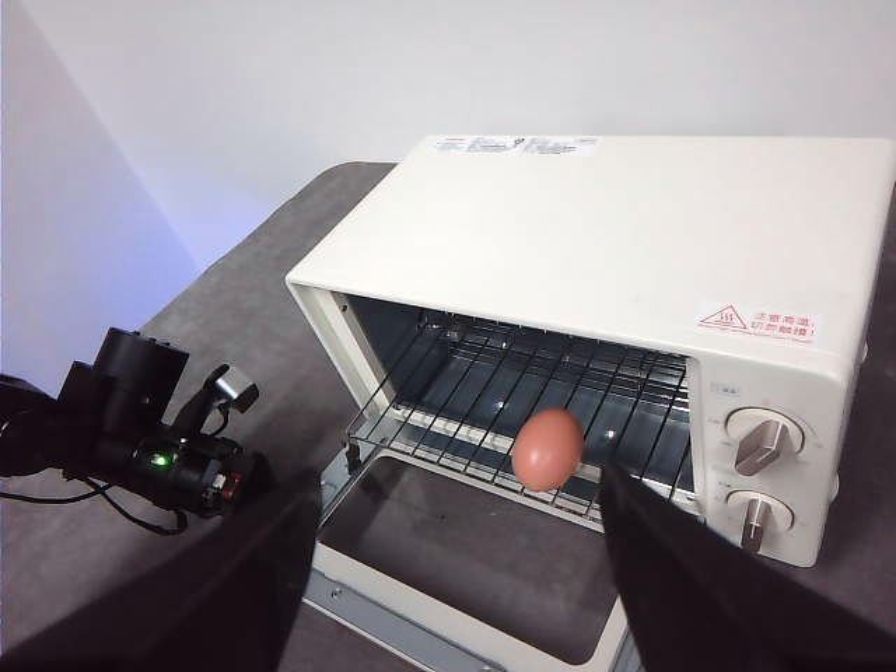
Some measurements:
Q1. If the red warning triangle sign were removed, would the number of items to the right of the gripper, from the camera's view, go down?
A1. Yes

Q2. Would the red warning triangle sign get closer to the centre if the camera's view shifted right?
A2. Yes

